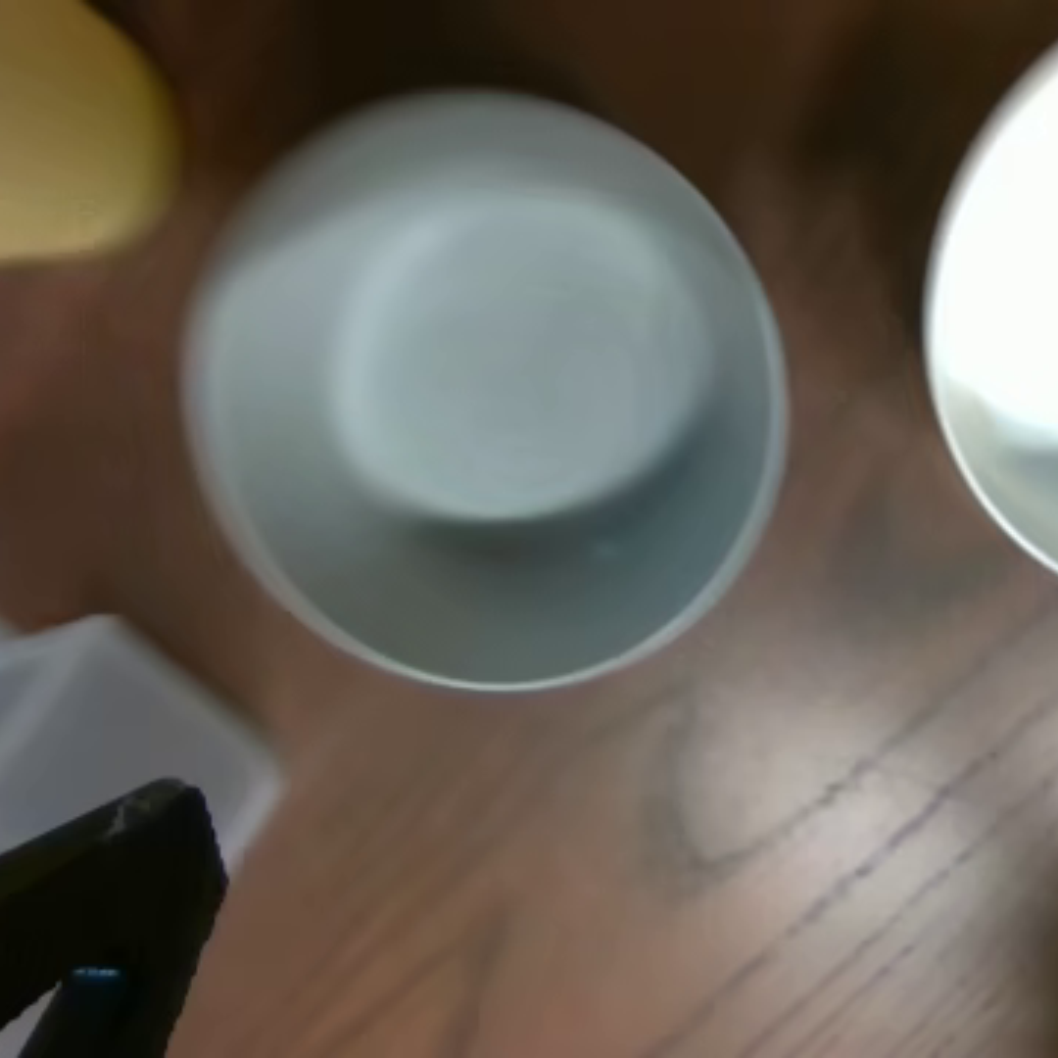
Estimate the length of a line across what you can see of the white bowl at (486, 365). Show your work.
True span: about 14.0 cm
Opposite edges: (486, 95), (486, 686)
Span in pixels = 686 - 95 = 591 px
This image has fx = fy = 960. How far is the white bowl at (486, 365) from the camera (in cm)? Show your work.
Depth = focal length * true span / span in pixels = 960 * 14.0 / 591 = 22.7 cm
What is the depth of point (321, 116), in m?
0.225
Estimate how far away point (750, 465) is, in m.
0.237
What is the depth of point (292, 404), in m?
0.237
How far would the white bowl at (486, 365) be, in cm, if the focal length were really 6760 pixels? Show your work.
Depth = focal length * true span / span in pixels = 6760 * 14.0 / 591 = 160.1 cm
